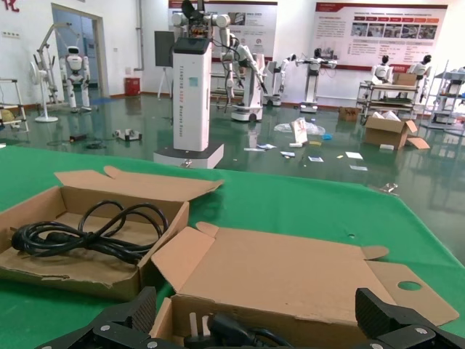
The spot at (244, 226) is zero centimetres above the table.
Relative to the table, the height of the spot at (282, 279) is three centimetres.
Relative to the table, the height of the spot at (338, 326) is four centimetres.
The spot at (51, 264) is zero centimetres above the table.
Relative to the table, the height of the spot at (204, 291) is five centimetres.
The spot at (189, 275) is four centimetres above the table.
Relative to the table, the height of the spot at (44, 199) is four centimetres.
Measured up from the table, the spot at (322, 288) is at three centimetres.
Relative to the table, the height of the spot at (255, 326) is three centimetres.
